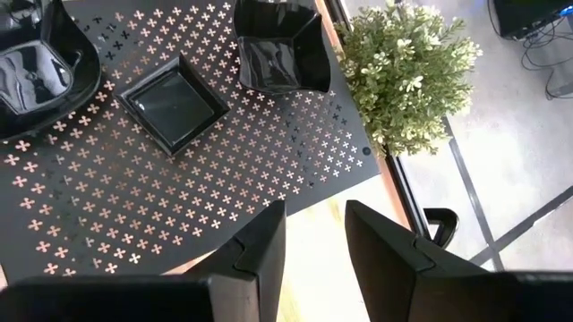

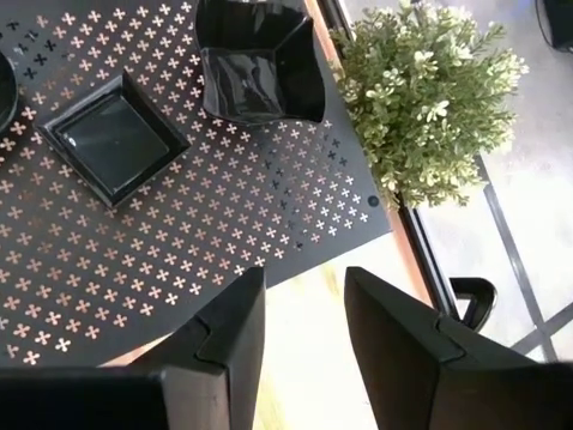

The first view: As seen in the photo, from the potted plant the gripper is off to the left.
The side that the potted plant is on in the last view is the right.
